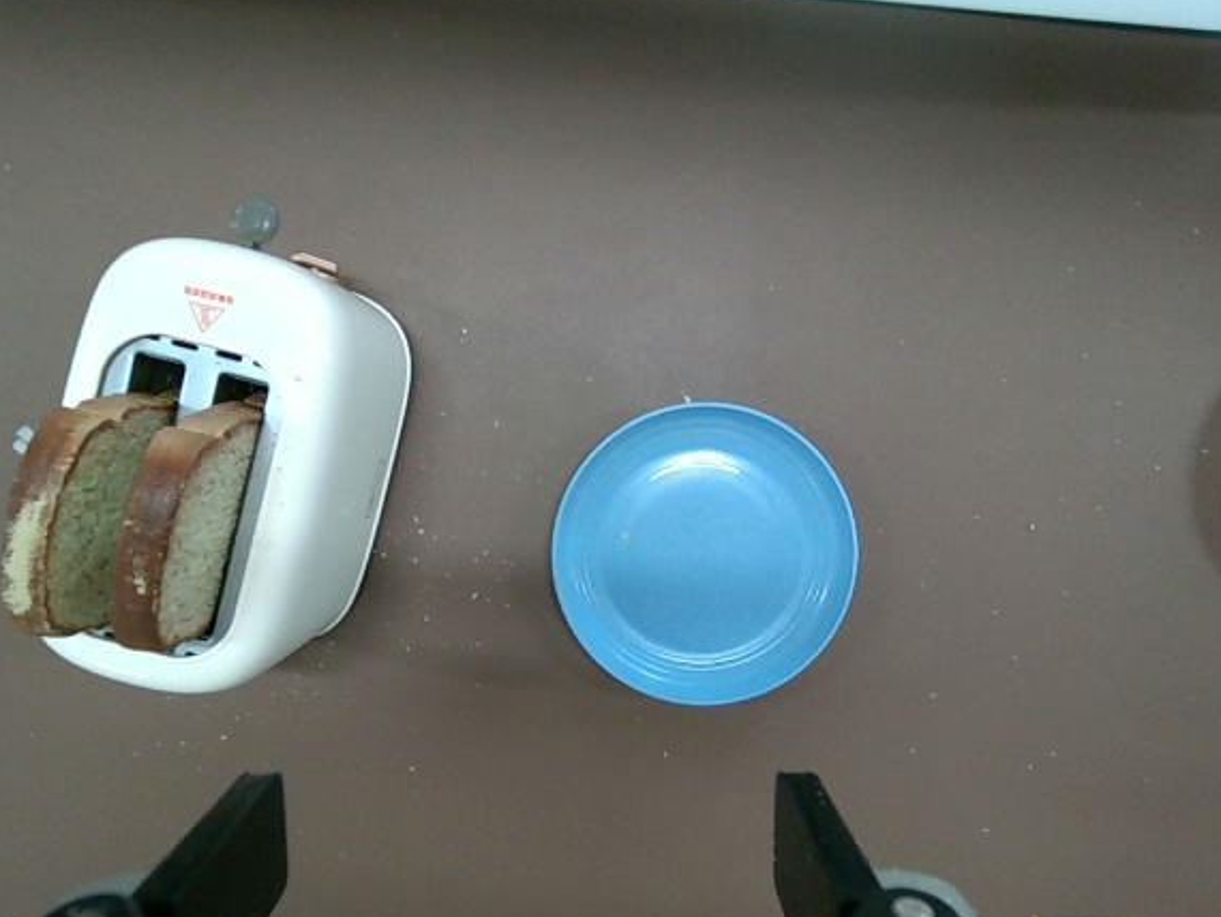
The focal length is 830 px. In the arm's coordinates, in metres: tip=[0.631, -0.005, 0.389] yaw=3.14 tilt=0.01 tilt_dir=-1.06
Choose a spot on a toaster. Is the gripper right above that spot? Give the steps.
Toaster: pixel (219, 322)
Spot straight below the gripper: (574, 527)
Gap right in the image ~ -0.162 m
Gap up in the image ~ 0.121 m
Image right, in the arm's axes = (cos(yaw), sin(yaw)) = (cos(3.14), sin(3.14)) = (-1.000, 0.002)
Image up, in the arm's axes = (-sin(yaw), cos(yaw)) = (-0.002, -1.000)
Move = gap right * image right + gap up * image up = -0.162 * (-1.000, 0.002) + 0.121 * (-0.002, -1.000) = (0.162, -0.121) m
Goal = tip + move = (0.631, -0.005) + (0.162, -0.121) = (0.793, -0.126) m
Distance to move = sqrt(0.162**2 + (-0.121)**2) = 0.202 m
Lined up (within 0.02 m)? 0.202 >= 0.02, so no
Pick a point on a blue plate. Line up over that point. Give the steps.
Blue plate: pixel (703, 553)
Spot straight below the gripper: (574, 527)
Gap right in the image ~ 0.085 m
Gap up in the image ~ -0.021 m
Image right, in the arm's axes = (cos(yaw), sin(yaw)) = (cos(3.14), sin(3.14)) = (-1.000, 0.002)
Image up, in the arm's axes = (-sin(yaw), cos(yaw)) = (-0.002, -1.000)
Move = gap right * image right + gap up * image up = 0.085 * (-1.000, 0.002) + (-0.021) * (-0.002, -1.000) = (-0.085, 0.021) m
Goal = tip + move = (0.631, -0.005) + (-0.085, 0.021) = (0.546, 0.016) m
Distance to move = sqrt((-0.085)**2 + 0.021**2) = 0.088 m
Lined up to begin with (within 0.02 m)? 0.088 >= 0.02, so no
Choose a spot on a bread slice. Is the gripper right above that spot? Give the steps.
Bread slice: pixel (80, 461)
Spot straight below the gripper: (574, 527)
Gap right in the image ~ -0.198 m
Gap up in the image ~ 0.059 m
Image right, in the arm's axes = (cos(yaw), sin(yaw)) = (cos(3.14), sin(3.14)) = (-1.000, 0.002)
Image up, in the arm's axes = (-sin(yaw), cos(yaw)) = (-0.002, -1.000)
Move = gap right * image right + gap up * image up = -0.198 * (-1.000, 0.002) + 0.059 * (-0.002, -1.000) = (0.198, -0.059) m
Goal = tip + move = (0.631, -0.005) + (0.198, -0.059) = (0.829, -0.064) m
Distance to move = sqrt(0.198**2 + (-0.059)**2) = 0.207 m
Lined up (within 0.02 m)? 0.207 >= 0.02, so no
